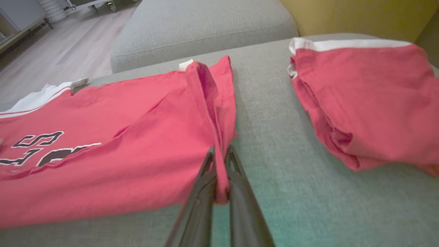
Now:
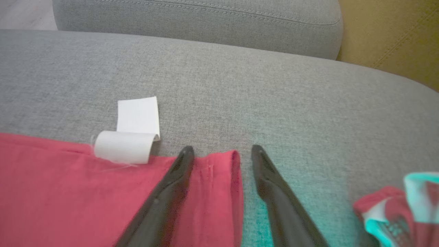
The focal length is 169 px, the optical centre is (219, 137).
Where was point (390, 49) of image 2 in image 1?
[327, 23]
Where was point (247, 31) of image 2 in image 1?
[232, 44]
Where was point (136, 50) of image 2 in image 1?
[178, 62]
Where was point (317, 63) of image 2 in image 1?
[273, 42]
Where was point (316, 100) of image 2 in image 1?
[271, 54]
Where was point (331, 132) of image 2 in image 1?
[280, 62]
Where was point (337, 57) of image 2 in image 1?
hidden
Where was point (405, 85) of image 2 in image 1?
[331, 36]
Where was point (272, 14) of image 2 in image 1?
[244, 30]
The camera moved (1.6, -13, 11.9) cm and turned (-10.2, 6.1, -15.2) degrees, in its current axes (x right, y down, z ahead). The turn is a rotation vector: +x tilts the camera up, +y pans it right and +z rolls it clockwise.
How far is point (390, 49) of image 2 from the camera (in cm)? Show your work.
In image 1: (327, 23)
Lens distortion: too large to triangulate
Depth by eye ≈ 26.2 cm
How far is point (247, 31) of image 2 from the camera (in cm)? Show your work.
In image 1: (232, 44)
Lens distortion: small
With the camera's turn undone = (232, 44) rotated by (10.2, -6.1, 15.2) degrees = (246, 7)
Parallax in y = 7 - 31 = -24 px
Pixels from centre = 7 - 137 = -130 px
Depth = (focal length * move down - pixels from centre * move ahead) / parallax = (169 * (-13) - (-130) * 11.9) / (-24) = (-2197 - (-1547)) / (-24) = -650 / (-24) = 27.1 cm
